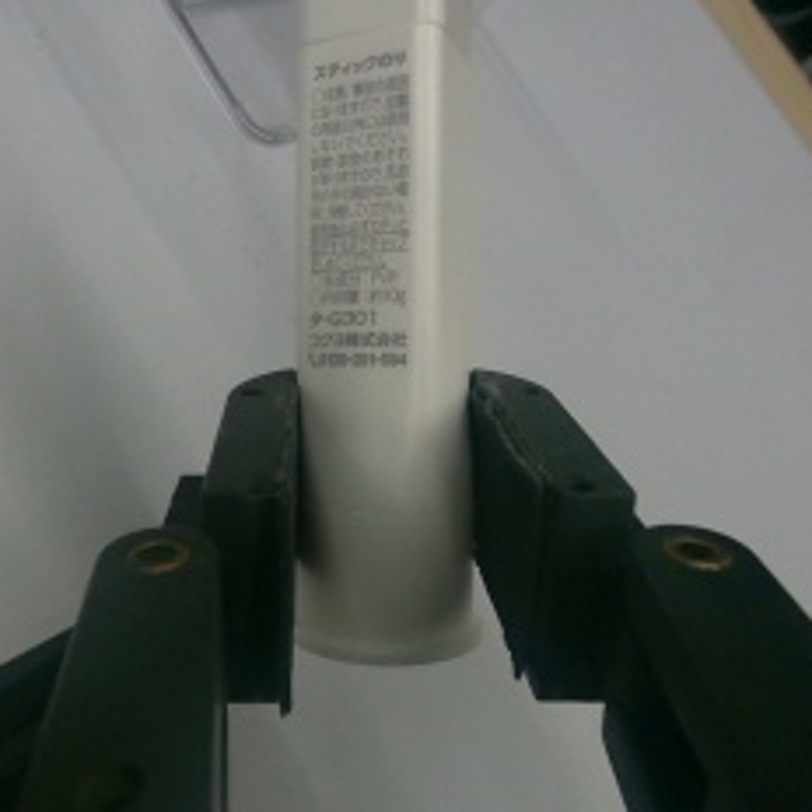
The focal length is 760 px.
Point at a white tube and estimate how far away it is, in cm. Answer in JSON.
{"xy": [372, 302], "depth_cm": 8.1}
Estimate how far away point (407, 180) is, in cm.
7.9
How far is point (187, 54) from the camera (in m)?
0.190
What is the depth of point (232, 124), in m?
0.188
